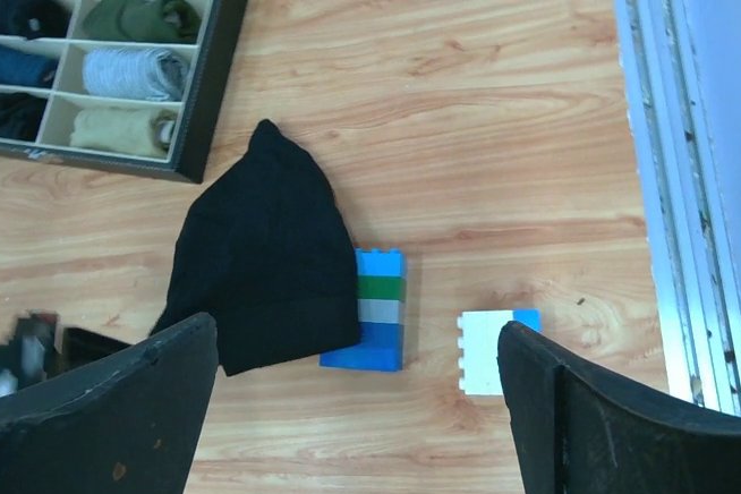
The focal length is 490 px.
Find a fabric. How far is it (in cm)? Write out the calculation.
Pixel: (159, 22)
Endpoints: (84, 21), (199, 21)
Apparent size = 199 - 84 = 115 px
Real size ≈ 11.9 cm
Depth = focal length * real size / apparent size = 490 * 11.9 / 115 = 50.7 cm
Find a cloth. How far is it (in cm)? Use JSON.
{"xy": [265, 265], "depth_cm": 41.9}
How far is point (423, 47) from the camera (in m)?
0.461
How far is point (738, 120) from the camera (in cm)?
37.5
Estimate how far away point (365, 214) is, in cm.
44.7
